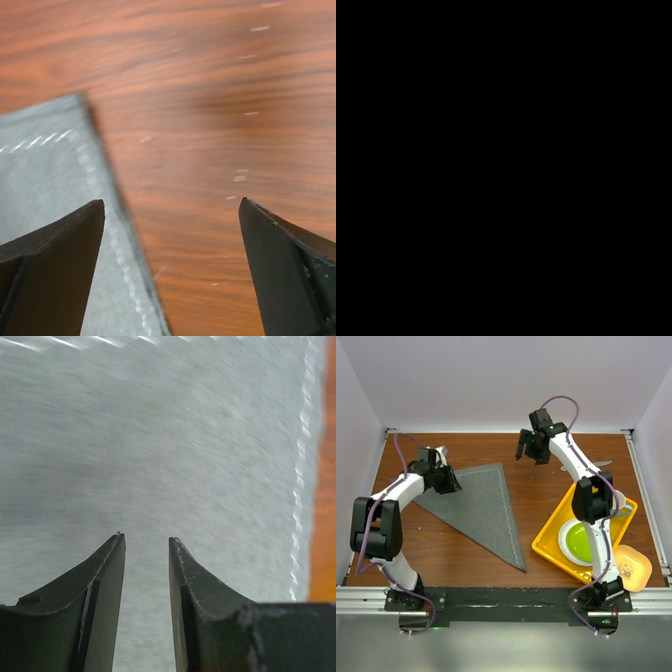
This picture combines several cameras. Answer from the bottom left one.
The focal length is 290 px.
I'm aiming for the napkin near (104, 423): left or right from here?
left
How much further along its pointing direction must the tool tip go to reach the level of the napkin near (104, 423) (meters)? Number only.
0.071
